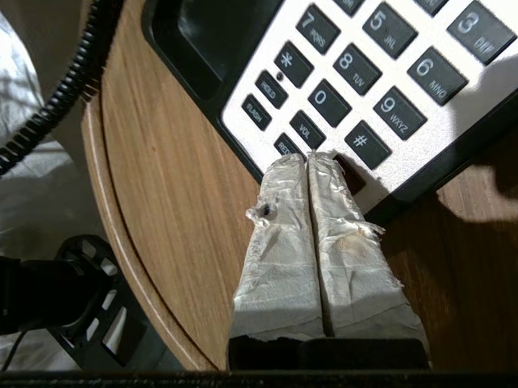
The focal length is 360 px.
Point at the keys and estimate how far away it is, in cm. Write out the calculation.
Location: (362, 69)
Opposite edges: (341, 54), (372, 85)
Size in the image = sqrt((372 - 341)^2 + (85 - 54)^2) = 44 px
Actual size ≈ 1.5 cm
Depth = focal length * actual size / size in the image = 360 * 1.5 / 44 = 12.3 cm
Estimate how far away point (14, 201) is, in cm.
47.1
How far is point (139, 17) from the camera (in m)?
0.235
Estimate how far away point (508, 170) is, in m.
0.132
